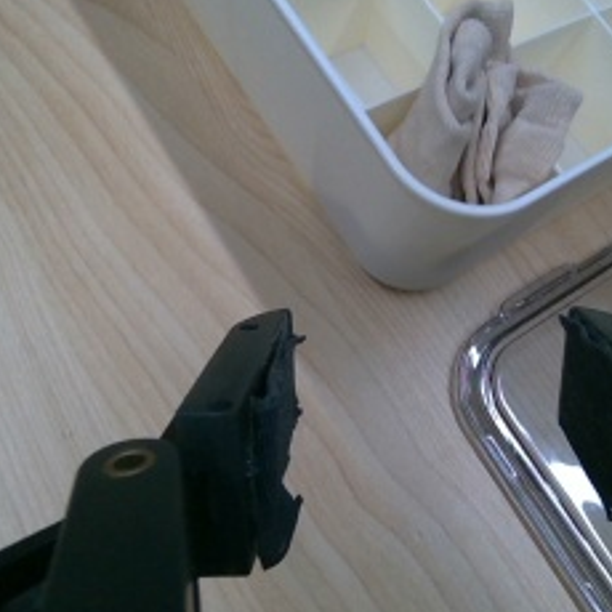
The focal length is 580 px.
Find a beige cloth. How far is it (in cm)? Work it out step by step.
Location: (477, 142)
Opposite edges: (429, 74), (562, 140)
Size in pixels = sqrt((562 - 429)^2 + (140 - 74)^2) = 148 px
Actual size ≈ 4.3 cm
Distance = focal length * actual size / size in pixels = 580 * 4.3 / 148 = 16.9 cm
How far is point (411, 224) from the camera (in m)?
0.167
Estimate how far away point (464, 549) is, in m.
0.198
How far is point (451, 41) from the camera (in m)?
0.169
